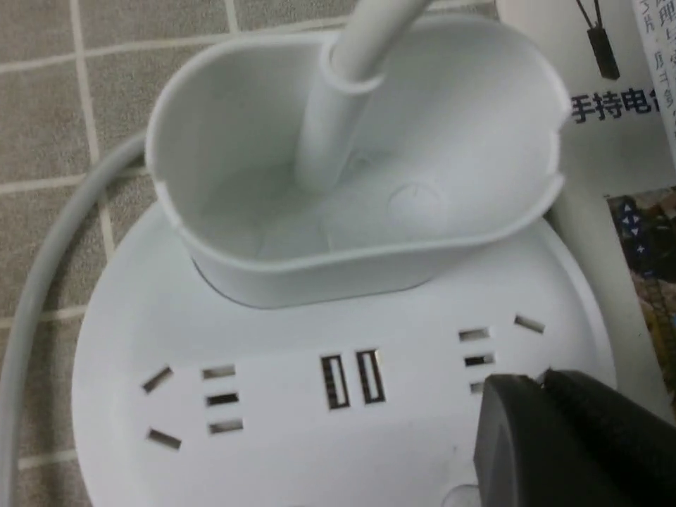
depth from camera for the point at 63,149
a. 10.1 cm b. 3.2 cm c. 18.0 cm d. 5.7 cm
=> c.
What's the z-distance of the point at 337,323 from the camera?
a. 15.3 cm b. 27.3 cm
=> a.
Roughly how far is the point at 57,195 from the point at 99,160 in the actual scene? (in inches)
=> 0.6 in.
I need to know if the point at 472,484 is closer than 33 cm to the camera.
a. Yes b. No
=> a.
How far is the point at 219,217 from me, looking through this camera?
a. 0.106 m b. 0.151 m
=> b.
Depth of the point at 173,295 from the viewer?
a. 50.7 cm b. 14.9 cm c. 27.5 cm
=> b.
